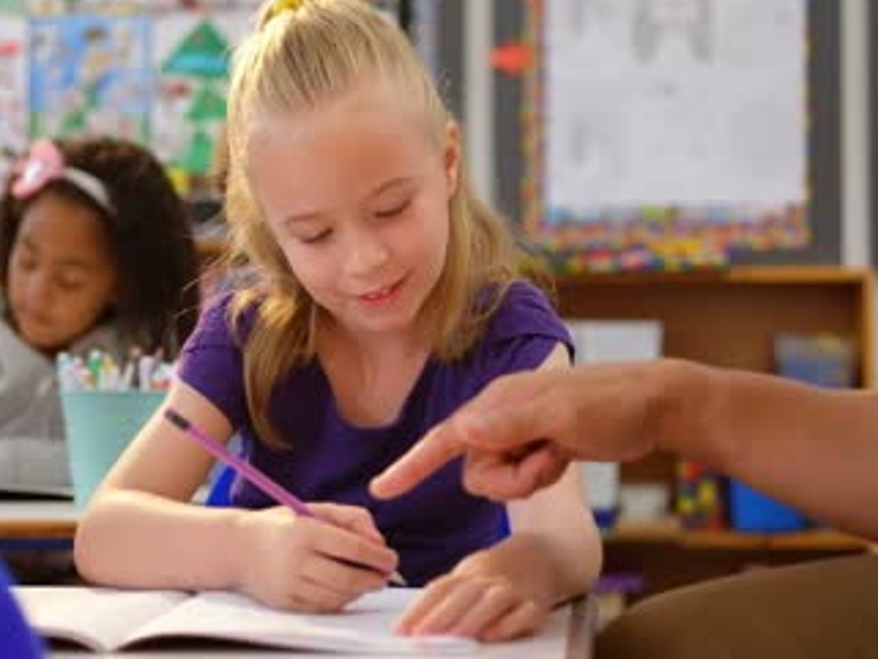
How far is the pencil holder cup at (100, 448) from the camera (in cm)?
190.2
